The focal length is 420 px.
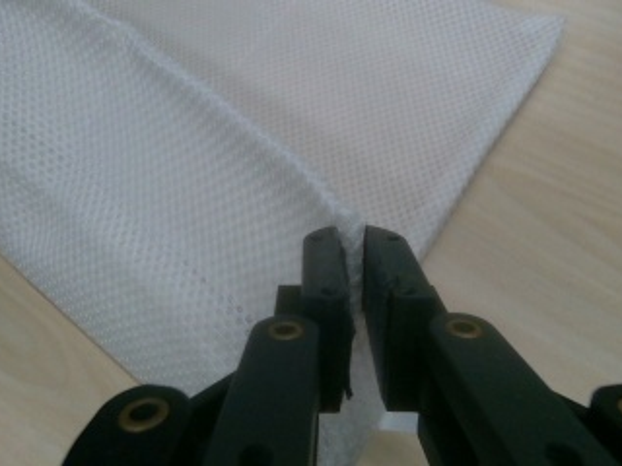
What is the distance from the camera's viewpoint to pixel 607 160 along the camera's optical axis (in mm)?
199

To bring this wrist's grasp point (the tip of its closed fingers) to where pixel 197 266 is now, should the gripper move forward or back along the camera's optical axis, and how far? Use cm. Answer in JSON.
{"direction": "forward", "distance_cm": 5.9}

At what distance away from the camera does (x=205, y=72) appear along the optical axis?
245mm

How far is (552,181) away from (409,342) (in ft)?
0.529

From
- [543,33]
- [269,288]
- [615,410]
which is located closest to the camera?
[615,410]

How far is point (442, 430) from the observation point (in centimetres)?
6.6

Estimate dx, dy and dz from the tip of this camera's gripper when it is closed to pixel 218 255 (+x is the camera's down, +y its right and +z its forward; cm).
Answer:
(0.3, -4.6, 5.7)

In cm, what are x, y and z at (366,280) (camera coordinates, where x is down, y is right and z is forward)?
(1.1, 1.3, 10.2)

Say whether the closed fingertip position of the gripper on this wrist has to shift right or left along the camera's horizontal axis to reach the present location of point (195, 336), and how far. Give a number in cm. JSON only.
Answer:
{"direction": "left", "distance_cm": 5.5}

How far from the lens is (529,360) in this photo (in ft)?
0.568

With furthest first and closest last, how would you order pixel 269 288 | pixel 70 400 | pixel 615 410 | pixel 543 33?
pixel 543 33 → pixel 70 400 → pixel 269 288 → pixel 615 410

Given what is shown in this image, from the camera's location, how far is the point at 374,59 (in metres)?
0.234

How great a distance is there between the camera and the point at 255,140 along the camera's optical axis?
0.164 m

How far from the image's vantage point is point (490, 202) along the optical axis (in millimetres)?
198

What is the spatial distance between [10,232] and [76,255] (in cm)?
4.1

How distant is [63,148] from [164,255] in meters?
0.072

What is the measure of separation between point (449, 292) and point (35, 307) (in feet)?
0.649

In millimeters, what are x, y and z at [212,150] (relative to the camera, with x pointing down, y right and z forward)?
(-34, -40, 173)

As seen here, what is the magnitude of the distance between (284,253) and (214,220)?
0.035 meters

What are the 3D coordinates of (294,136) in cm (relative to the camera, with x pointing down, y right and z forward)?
(-5.1, -0.9, 22.2)

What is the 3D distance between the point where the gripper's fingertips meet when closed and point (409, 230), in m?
0.091

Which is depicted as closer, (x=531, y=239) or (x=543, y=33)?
(x=531, y=239)

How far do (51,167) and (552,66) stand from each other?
0.253 metres

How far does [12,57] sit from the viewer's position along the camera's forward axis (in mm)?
198

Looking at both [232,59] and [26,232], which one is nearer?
[26,232]

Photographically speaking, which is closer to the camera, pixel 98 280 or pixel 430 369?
pixel 430 369

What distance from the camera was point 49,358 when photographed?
0.197 m
